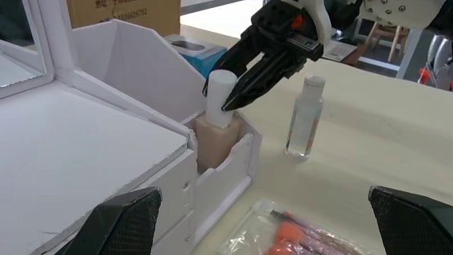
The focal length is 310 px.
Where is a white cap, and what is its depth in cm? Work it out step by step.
Position in the image: (223, 80)
Edge pixels: (217, 126), (224, 70)
Size in pixels = sqrt((224 - 217)**2 + (126 - 70)**2) = 56 px
Real size ~ 4.9 cm
Distance from the camera = focal length * real size / size in pixels = 310 * 4.9 / 56 = 27.1 cm
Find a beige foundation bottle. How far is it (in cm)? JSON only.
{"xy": [217, 127], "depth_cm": 28.3}
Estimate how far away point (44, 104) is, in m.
0.210
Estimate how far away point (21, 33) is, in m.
0.200
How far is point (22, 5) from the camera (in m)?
0.194
